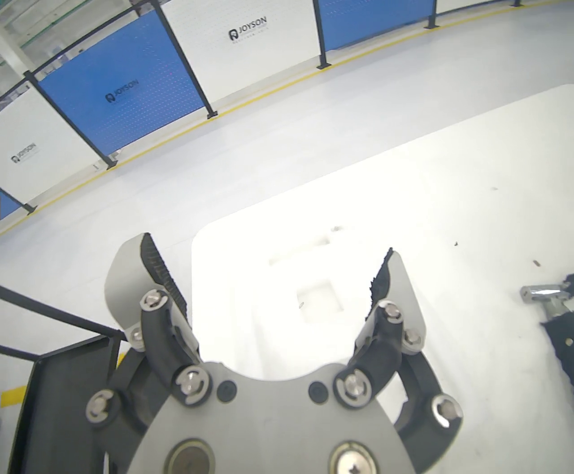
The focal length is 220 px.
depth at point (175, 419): 5.2 centimetres.
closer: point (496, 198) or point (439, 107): Point (496, 198).
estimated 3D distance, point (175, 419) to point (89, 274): 193.0 centimetres.
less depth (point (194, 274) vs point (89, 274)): Point (194, 274).
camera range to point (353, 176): 41.7 centimetres.
